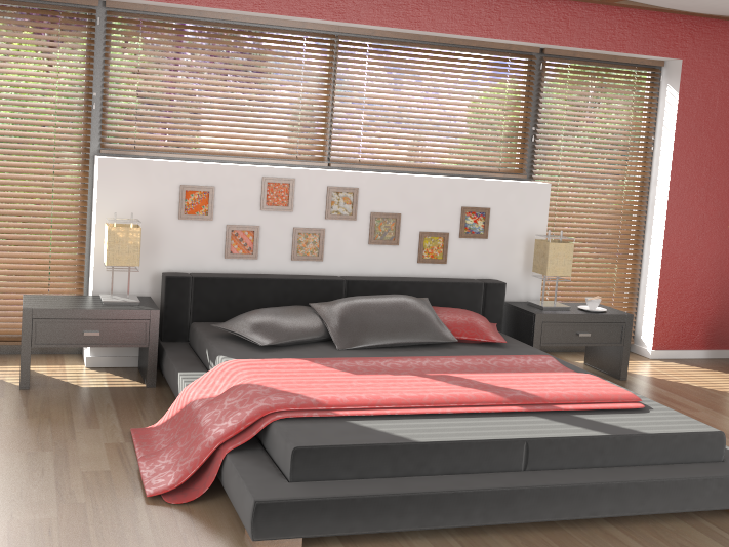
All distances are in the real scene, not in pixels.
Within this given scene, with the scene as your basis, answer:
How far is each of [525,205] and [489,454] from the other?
9.24 feet

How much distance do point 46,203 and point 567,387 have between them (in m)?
3.08

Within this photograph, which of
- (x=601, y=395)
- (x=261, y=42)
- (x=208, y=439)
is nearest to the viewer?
(x=208, y=439)

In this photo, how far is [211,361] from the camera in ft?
14.8

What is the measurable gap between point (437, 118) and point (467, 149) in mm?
332

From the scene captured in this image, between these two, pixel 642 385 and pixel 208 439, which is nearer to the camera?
pixel 208 439

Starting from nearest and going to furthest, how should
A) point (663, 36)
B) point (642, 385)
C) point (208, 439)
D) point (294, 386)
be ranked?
point (208, 439) → point (294, 386) → point (642, 385) → point (663, 36)

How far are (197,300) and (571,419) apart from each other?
7.40ft

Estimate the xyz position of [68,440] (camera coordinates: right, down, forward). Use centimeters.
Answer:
(-129, 73, 394)

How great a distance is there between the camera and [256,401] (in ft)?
11.7

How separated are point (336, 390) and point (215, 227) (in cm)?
186

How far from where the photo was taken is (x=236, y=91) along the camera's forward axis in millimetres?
5468

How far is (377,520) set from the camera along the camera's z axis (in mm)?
3160

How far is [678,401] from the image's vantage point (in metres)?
5.50

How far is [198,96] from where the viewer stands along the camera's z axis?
542 centimetres

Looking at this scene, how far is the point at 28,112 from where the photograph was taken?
506 cm

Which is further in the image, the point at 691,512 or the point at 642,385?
the point at 642,385

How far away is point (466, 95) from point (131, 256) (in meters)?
2.54

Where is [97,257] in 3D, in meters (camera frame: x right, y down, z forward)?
(-1.51, -0.09, 5.07)

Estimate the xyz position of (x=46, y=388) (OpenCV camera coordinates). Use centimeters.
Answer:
(-165, 60, 467)

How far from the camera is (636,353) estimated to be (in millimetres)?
6760

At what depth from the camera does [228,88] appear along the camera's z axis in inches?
215

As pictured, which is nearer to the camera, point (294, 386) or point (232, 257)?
point (294, 386)
